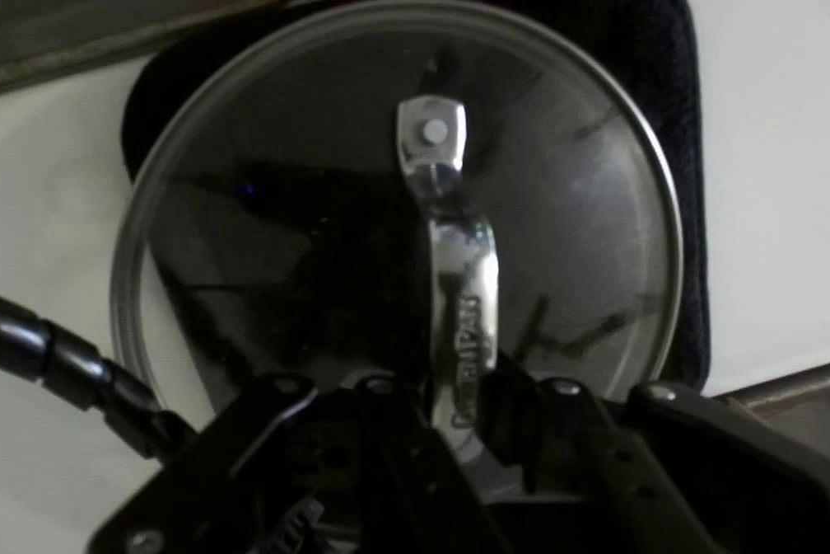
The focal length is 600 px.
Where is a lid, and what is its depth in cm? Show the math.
Location: (274, 225)
Edge pixels: (130, 208), (673, 195)
Apparent span = √((673 − 130)² + (208 − 195)²) = 543 px
Real span ≈ 16.2 cm
Depth = focal length × real span ÷ apparent span = 600 × 16.2 ÷ 543 = 17.9 cm
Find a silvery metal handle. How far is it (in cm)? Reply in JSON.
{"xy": [431, 116], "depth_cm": 15.6}
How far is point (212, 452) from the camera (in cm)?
10.2
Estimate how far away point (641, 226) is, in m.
0.186
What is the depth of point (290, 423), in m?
0.112
